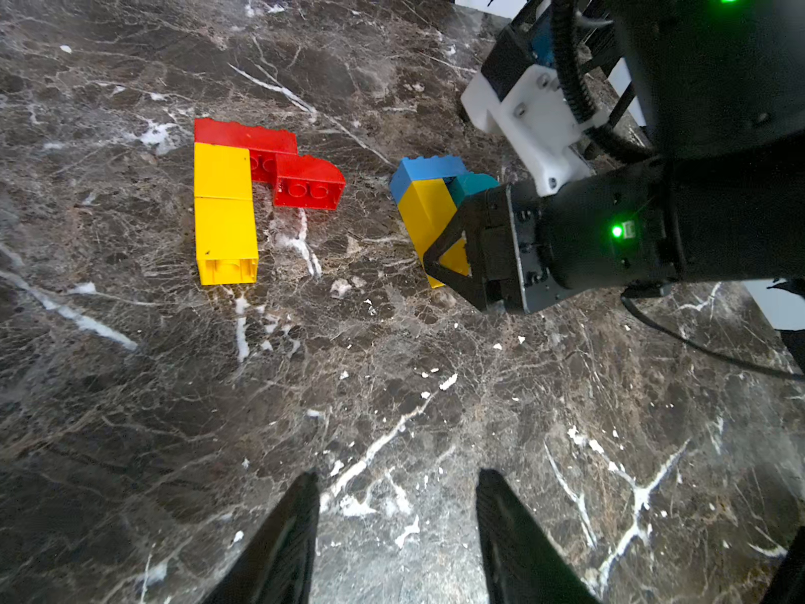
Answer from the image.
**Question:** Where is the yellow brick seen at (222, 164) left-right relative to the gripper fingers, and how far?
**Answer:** 10.6 centimetres to the left

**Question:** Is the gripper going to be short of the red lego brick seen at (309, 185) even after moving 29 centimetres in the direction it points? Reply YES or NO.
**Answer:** NO

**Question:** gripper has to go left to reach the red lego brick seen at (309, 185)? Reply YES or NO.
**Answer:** YES

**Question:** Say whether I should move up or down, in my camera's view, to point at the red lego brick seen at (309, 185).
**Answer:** up

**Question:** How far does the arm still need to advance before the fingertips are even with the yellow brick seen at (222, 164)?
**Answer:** about 16.0 centimetres

